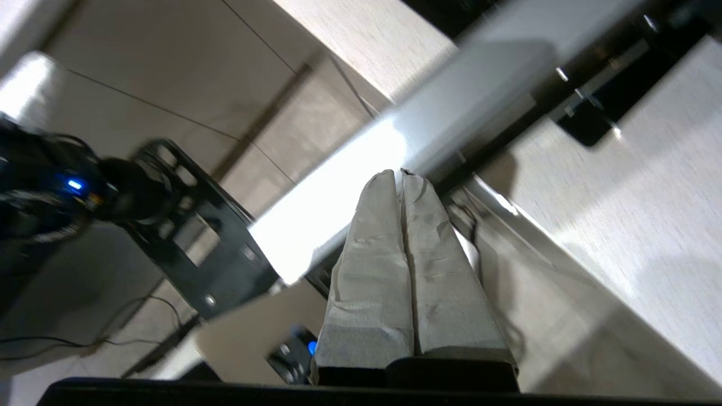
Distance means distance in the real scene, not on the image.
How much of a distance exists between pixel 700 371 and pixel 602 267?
14.1 centimetres

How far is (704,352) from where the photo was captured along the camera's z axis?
14.26 inches

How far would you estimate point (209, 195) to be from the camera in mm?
440

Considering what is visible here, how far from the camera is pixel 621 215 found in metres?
0.38

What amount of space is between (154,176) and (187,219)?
0.06 meters

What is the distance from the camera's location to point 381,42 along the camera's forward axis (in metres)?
0.43

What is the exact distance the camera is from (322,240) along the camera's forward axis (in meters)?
0.17

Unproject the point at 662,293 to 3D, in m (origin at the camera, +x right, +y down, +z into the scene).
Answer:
(0.313, 0.092, 0.369)

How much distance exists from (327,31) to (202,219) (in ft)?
0.92

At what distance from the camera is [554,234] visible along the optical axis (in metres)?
0.39

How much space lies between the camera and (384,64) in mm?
433

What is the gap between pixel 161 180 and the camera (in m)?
0.44

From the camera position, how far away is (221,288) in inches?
17.59

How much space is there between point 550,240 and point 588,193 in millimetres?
64

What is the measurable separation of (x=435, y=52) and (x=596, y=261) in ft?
0.96

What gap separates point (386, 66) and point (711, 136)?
13.64 inches

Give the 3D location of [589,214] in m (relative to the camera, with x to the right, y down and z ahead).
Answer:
(0.245, 0.010, 0.384)

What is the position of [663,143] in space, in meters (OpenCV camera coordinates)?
(0.313, -0.064, 0.368)
